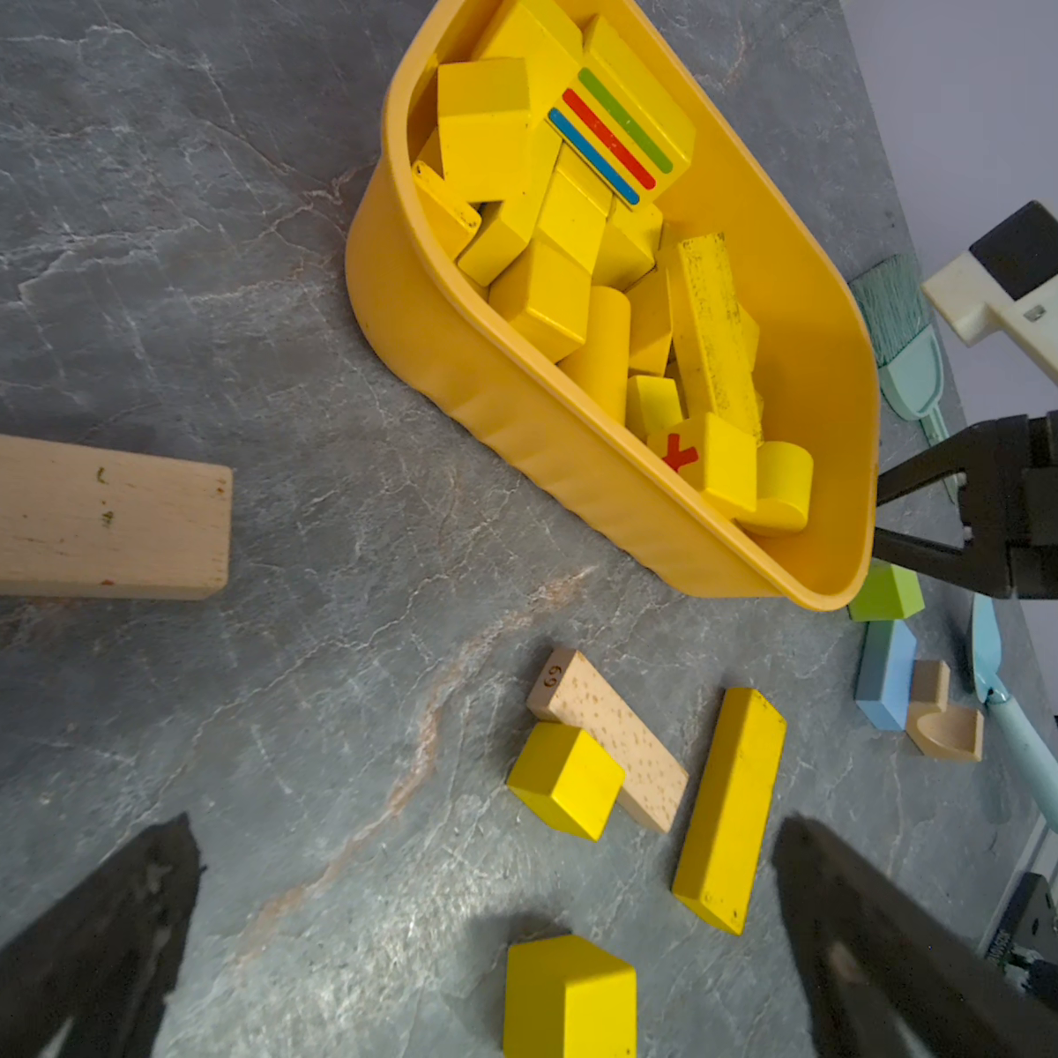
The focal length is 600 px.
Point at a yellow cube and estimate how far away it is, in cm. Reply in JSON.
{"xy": [569, 1000], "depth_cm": 17.5}
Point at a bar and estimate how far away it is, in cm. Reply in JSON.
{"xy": [728, 807], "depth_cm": 24.8}
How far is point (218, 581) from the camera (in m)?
0.145
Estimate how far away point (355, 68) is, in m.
0.231
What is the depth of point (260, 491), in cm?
18.3
